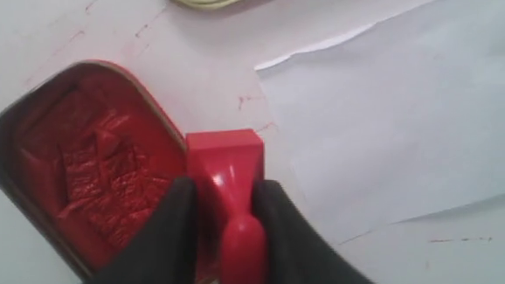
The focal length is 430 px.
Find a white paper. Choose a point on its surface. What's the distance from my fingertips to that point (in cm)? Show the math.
Where the fingertips would meet: at (221, 233), depth ~ 12.0 cm
White paper: at (389, 116), depth ~ 23.8 cm
Ahead = object depth - fingertip depth = 23.8 - 12.0 = 11.8 cm
Right of the fingertips ~ 9.2 cm
Down from the fingertips ~ -3.3 cm
Distance = sqrt(ahead**2 + right**2 + down**2) = sqrt(11.8**2 + 9.2**2 + (-3.3)**2) = 15.3 cm
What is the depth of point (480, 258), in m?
0.256
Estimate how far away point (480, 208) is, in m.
0.250
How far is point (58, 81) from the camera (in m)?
0.206
